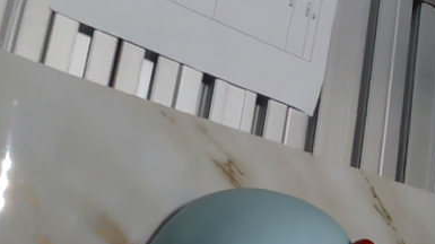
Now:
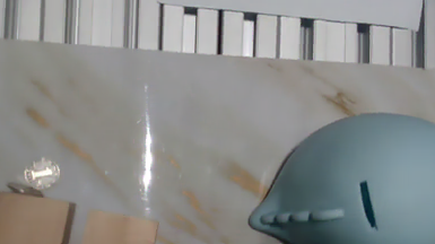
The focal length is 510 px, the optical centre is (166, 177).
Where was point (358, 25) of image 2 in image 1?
[258, 96]
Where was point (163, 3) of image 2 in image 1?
[55, 12]
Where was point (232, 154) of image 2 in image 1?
[104, 203]
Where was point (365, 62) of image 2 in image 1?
[258, 134]
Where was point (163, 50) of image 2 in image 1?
[45, 64]
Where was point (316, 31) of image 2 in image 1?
[217, 90]
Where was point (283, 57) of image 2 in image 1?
[178, 107]
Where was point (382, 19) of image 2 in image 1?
[282, 96]
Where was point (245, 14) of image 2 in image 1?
[147, 51]
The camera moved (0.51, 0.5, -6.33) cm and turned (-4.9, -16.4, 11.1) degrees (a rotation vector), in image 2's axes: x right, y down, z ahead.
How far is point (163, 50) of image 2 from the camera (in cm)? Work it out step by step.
Match in image 1: (45, 64)
Lens distortion: small
Without the rotation = (45, 64) rotated by (4.9, 16.4, -11.1) degrees = (168, 33)
Parallax in y = 33 − 50 = -17 px
Pixels from centre = 33 − 177 = -144 px
Depth = (focal length × move down − pixels from centre × move ahead) ÷ parallax = (510 × 0.5 − (-144) × (-6.33)) ÷ (-17) = (255 − 911.52) ÷ (-17) = -656.52 ÷ (-17) = 38.6 cm
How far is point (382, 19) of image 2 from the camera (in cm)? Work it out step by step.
Match in image 1: (282, 96)
Lens distortion: small
Without the rotation = (282, 96) rotated by (4.9, 16.4, -11.1) degrees = (429, -1)
Parallax in x = 429 − 382 = 47 px
Pixels from centre = 429 − 166 = 263 px
Depth = (focal length × move right − pixels from centre × move ahead) ÷ parallax = (510 × 0.51 − 263 × (-6.33)) ÷ 47 = (260.1 − (-1664.79)) ÷ 47 = 1924.89 ÷ 47 = 41.0 cm
